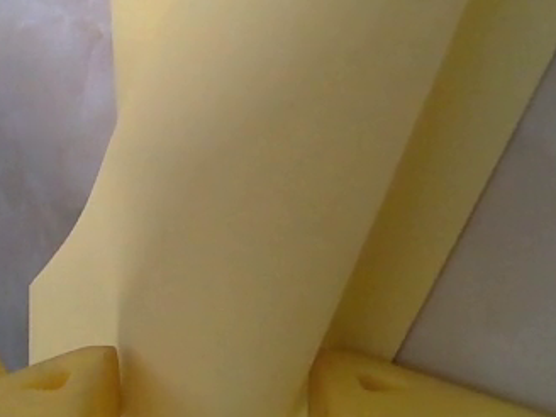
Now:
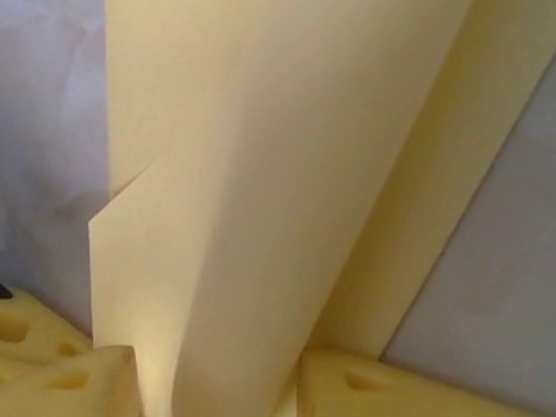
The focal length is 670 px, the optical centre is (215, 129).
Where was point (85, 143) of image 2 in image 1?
[102, 145]
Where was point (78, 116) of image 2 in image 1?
[95, 118]
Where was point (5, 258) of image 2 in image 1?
[28, 254]
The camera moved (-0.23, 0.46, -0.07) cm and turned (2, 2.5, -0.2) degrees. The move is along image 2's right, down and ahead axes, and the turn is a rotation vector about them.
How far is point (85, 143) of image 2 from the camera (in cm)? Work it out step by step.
Match in image 1: (102, 145)
Lens distortion: small
With the camera's turn undone = (102, 145) rotated by (-2, -2.5, 0.2) degrees = (71, 168)
Shift in y = 168 − 143 = 25 px
Pixels from centre = 168 − 129 = 39 px
Depth = (focal length × move down − pixels from centre × move ahead) / shift = (670 × 0.46 − 39 × (-0.07)) / 25 = (308.2 − (-2.73)) / 25 = 310.93 / 25 = 12.4 cm
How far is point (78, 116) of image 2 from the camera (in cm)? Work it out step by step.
Match in image 1: (95, 118)
Lens distortion: small
With the camera's turn undone = (95, 118) rotated by (-2, -2.5, 0.2) degrees = (65, 141)
Shift in y = 141 − 116 = 25 px
Pixels from centre = 141 − 129 = 12 px
Depth = (focal length × move down − pixels from centre × move ahead) / shift = (670 × 0.46 − 12 × (-0.07)) / 25 = (308.2 − (-0.84)) / 25 = 309.04 / 25 = 12.4 cm
